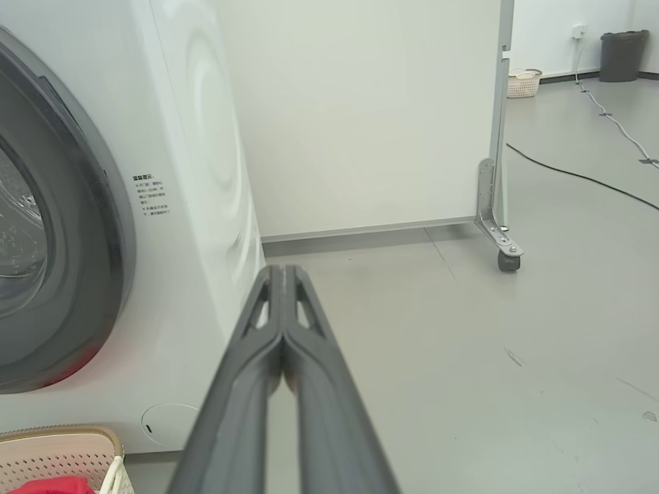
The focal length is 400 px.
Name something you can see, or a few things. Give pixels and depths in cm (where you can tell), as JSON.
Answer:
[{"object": "cable", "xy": [653, 162]}, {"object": "white partition panel", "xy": [363, 88], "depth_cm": 90.2}]

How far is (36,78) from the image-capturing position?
295 millimetres

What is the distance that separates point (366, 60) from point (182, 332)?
2.265ft

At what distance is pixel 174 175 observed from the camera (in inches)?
14.66

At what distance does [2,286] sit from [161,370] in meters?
0.23

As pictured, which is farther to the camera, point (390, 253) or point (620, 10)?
point (620, 10)

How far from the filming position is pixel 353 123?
93.9 centimetres

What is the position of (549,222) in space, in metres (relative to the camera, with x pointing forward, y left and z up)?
(1.210, -0.600, 0.067)

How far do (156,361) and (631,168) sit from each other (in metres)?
1.64

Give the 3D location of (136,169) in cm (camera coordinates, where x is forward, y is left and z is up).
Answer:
(36.4, 18.6, 7.6)

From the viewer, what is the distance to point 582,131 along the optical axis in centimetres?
191.5

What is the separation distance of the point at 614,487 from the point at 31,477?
78.6 cm

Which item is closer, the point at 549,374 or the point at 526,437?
the point at 526,437

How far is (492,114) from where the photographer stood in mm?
961

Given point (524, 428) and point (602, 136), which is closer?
point (524, 428)

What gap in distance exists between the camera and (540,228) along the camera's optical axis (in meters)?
1.18

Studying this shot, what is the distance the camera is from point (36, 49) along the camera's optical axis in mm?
306

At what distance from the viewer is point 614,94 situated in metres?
2.43
